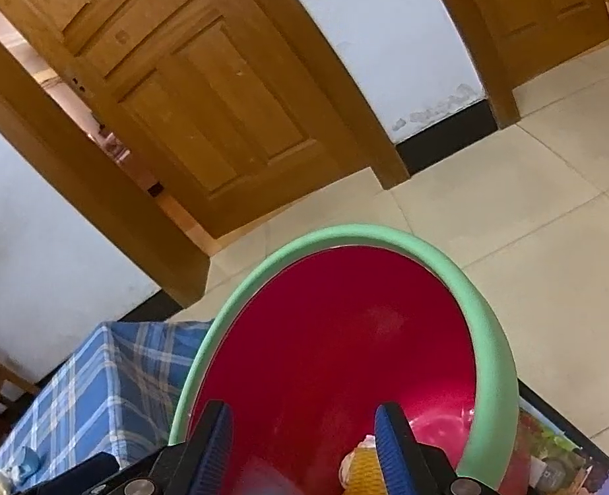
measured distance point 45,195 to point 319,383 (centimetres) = 130.0
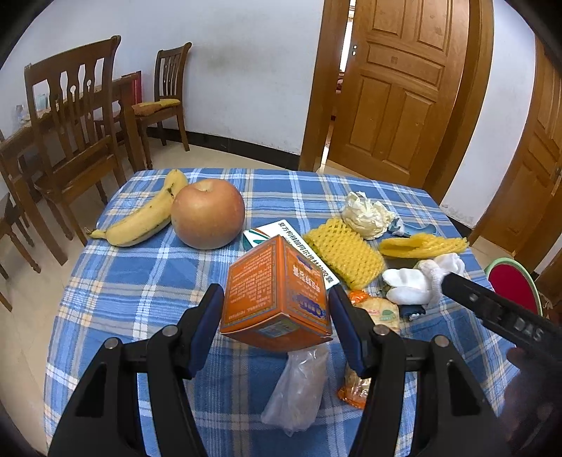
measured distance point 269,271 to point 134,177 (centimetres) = 32.7
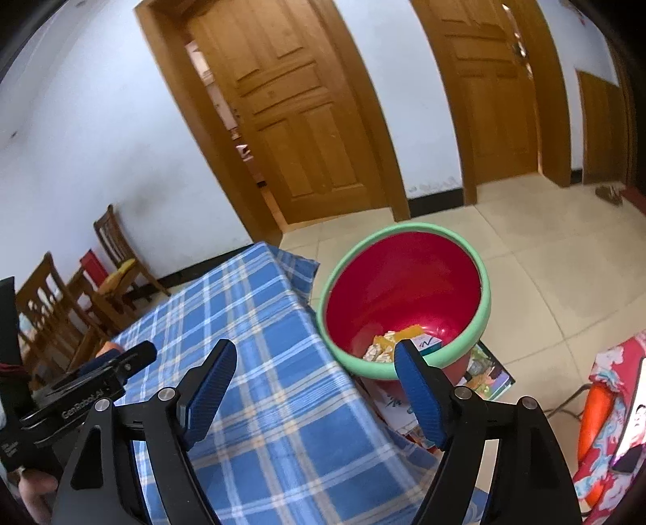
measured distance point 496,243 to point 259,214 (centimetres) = 136.8
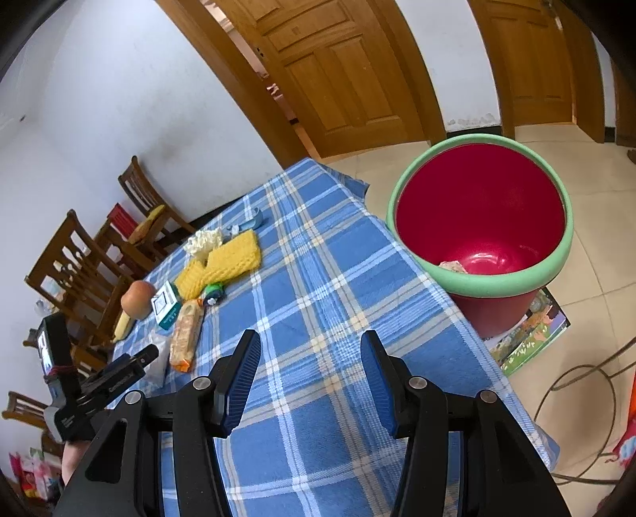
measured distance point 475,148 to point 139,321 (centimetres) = 65.1
